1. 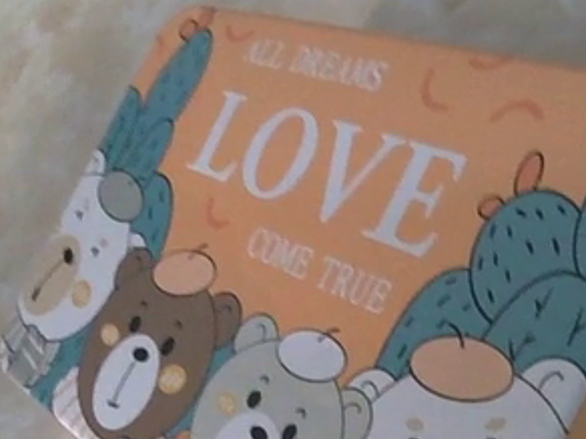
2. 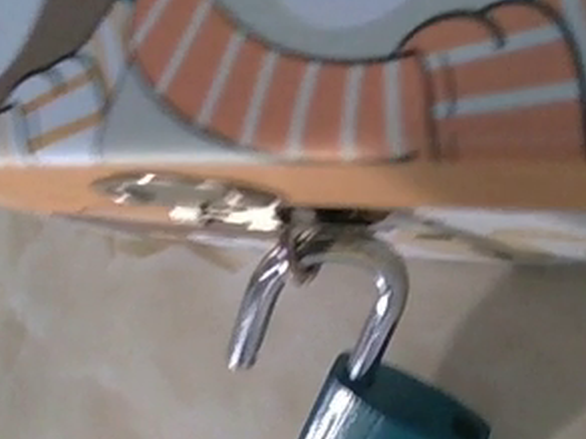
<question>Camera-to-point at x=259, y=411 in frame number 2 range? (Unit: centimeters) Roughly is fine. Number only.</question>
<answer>15</answer>
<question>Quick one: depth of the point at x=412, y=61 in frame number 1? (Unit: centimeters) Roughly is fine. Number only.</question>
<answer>19</answer>
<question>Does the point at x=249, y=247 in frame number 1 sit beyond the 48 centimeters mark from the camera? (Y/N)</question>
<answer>N</answer>
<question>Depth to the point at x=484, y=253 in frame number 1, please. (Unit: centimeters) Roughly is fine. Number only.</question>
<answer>16</answer>
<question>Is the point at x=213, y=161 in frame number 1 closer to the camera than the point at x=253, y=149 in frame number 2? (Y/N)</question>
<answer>N</answer>
